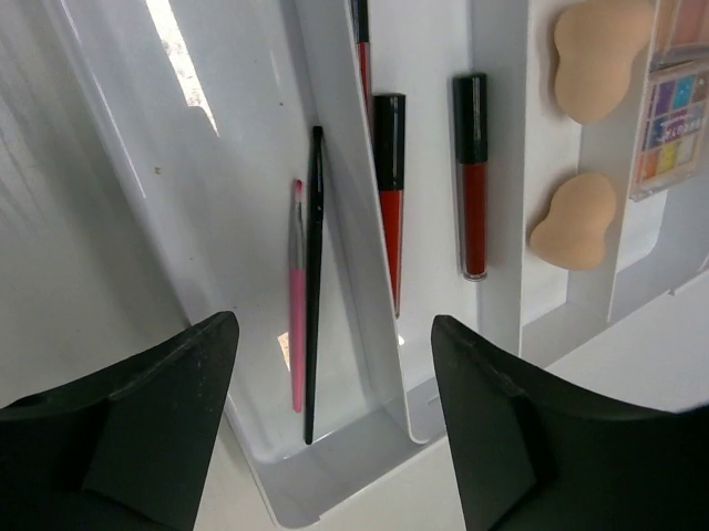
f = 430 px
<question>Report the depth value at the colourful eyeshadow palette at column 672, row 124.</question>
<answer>9.9in.</answer>
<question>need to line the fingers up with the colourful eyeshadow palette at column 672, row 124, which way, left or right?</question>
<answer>Right.</answer>
